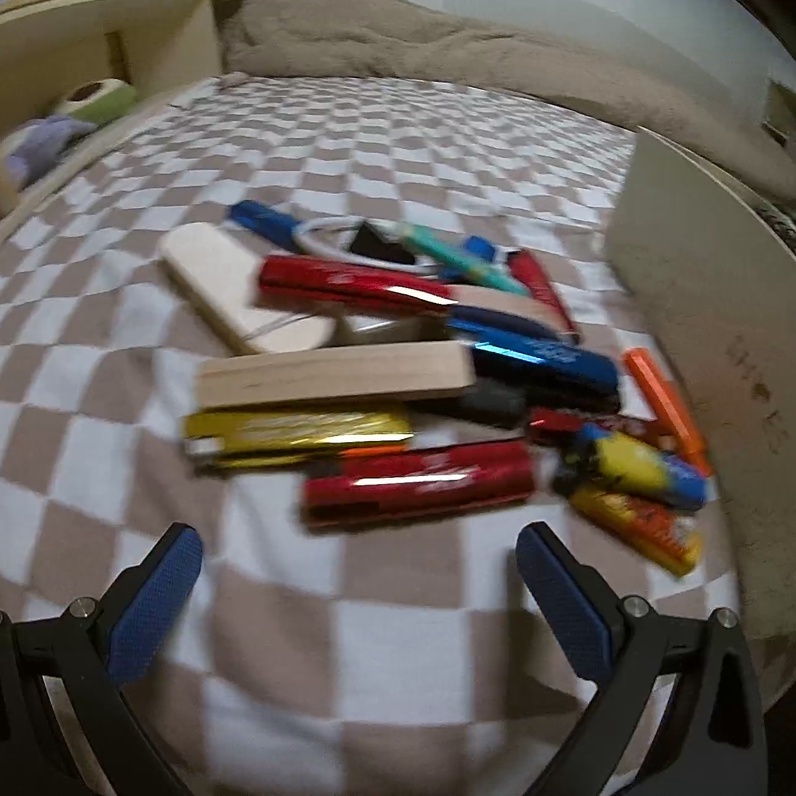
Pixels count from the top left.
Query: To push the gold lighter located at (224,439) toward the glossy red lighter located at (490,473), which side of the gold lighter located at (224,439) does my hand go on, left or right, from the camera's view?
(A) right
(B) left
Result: (B) left
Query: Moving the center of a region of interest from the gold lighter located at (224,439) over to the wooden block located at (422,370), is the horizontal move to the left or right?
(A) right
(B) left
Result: (A) right
